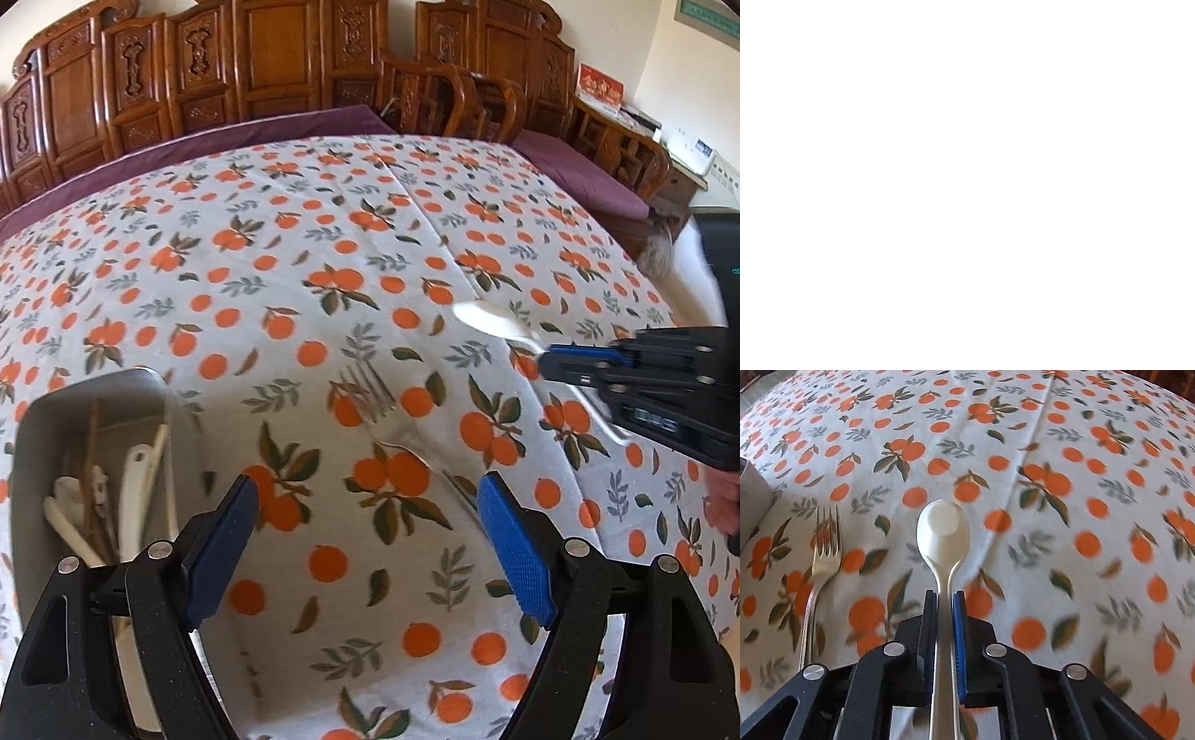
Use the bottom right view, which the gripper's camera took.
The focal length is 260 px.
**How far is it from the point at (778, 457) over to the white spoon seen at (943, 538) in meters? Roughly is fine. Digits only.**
0.29

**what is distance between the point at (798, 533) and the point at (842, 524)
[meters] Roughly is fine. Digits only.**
0.05

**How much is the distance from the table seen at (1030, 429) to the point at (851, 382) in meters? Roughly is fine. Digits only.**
0.34

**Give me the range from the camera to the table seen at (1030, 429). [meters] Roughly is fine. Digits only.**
0.24

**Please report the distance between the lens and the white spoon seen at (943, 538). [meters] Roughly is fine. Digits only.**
0.14

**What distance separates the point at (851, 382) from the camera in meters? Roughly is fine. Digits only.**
0.35

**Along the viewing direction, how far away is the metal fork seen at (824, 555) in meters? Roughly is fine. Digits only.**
0.18

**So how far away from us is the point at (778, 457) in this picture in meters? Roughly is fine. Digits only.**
0.26

